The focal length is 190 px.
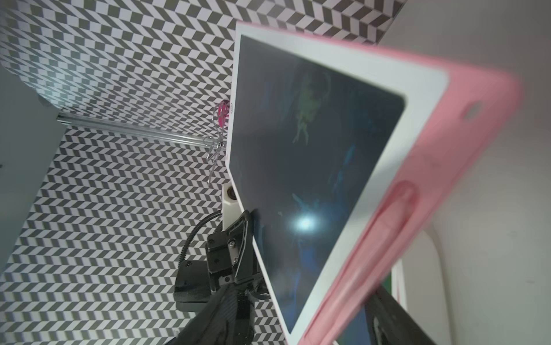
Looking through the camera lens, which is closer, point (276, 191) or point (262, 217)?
point (276, 191)

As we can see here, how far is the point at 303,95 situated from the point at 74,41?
2.114 feet

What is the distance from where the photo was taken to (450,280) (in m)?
0.186

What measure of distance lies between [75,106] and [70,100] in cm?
3.4

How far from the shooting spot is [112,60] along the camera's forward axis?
0.508m

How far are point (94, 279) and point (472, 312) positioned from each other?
95.9cm

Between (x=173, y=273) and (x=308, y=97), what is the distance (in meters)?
0.843

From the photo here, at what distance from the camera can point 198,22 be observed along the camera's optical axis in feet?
1.274

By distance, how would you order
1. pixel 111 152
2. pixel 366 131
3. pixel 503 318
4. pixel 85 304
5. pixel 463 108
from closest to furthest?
pixel 463 108 → pixel 366 131 → pixel 503 318 → pixel 85 304 → pixel 111 152

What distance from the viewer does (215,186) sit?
0.862 meters

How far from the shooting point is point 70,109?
75.7 centimetres

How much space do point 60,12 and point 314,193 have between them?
0.620m

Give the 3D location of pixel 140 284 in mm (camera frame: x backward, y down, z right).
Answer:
(-694, 371, -479)

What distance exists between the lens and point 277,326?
29.73 inches

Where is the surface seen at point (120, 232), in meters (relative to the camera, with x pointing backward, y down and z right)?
(-0.724, 0.206, -0.568)

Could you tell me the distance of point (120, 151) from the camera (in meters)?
0.799

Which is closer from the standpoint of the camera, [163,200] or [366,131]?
[366,131]

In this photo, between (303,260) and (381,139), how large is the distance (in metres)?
0.085

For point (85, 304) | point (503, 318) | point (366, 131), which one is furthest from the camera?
point (85, 304)

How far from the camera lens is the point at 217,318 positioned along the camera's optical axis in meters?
0.070

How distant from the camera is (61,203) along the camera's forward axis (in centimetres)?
70.5

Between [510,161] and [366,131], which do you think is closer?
[366,131]

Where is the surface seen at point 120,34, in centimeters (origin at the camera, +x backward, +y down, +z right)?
(-43.5, -27.8, -33.5)
